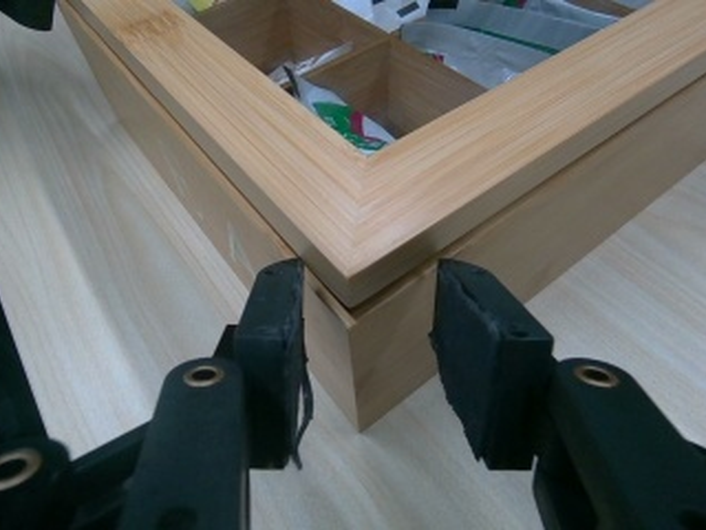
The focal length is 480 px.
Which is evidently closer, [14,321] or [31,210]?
[14,321]

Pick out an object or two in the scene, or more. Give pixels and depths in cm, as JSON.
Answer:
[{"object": "tea packets", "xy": [347, 115], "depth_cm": 15.3}]

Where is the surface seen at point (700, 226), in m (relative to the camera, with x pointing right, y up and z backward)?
(0.146, 0.016, -0.209)

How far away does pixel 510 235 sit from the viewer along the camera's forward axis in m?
0.113

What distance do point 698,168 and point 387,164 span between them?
196 mm

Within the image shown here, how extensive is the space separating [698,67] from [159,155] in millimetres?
192

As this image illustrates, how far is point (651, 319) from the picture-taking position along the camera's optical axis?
0.184m

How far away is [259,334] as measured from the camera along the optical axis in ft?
0.226

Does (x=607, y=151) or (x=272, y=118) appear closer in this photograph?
(x=272, y=118)

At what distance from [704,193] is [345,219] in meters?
0.206

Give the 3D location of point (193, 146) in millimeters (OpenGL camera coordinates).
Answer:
(-44, 33, -130)

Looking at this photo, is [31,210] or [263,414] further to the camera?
[31,210]

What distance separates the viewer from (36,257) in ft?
0.705

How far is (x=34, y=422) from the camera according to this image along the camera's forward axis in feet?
0.746

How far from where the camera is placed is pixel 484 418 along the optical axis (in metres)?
0.077

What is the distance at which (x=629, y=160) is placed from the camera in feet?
0.507

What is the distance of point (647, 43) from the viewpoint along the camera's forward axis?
0.134m

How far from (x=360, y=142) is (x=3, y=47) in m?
0.342
